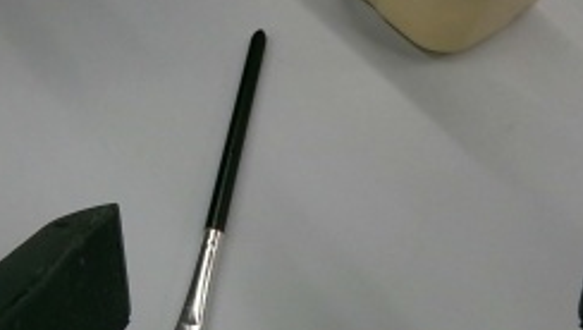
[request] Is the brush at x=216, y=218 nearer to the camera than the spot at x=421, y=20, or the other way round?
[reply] the brush at x=216, y=218
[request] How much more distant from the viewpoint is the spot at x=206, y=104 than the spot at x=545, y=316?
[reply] 4.3 centimeters
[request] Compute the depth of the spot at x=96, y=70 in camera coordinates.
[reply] 22.9 centimeters
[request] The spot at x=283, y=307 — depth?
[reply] 17.7 centimeters
